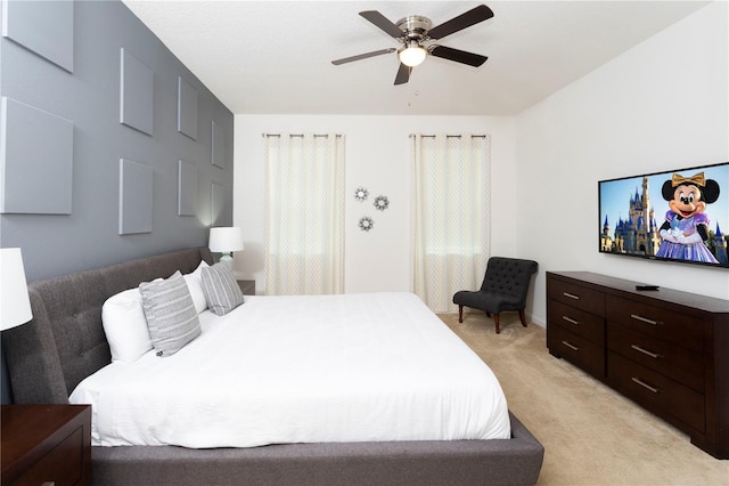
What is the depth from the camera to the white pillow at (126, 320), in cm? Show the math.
Opposite edges: (117, 293), (133, 361)
Physical size parallel to the image plane ≈ 35.8 cm
Apparent size = √((133 − 117)² + (361 − 293)²) = 70 px
Focal length ≈ 340 px
Distance from the camera = focal length × physical size ÷ apparent size = 340 × 35.8 ÷ 70 = 173.9 cm
